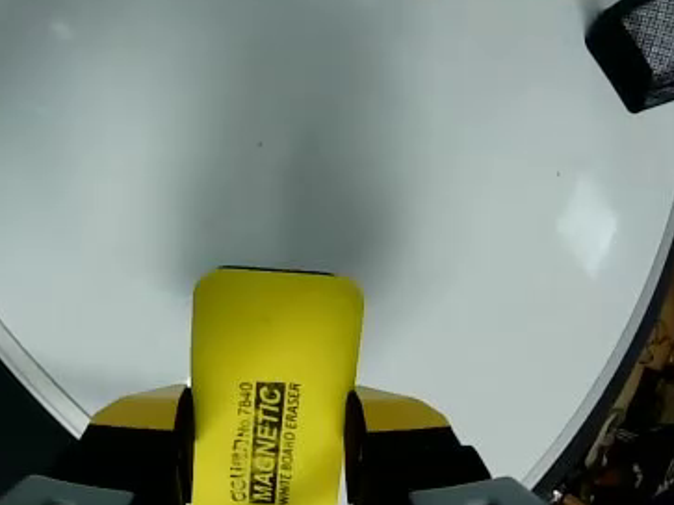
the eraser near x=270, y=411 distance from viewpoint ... 9.8 centimetres
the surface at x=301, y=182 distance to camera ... 17.9 centimetres
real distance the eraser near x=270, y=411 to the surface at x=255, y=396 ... 0.6 centimetres
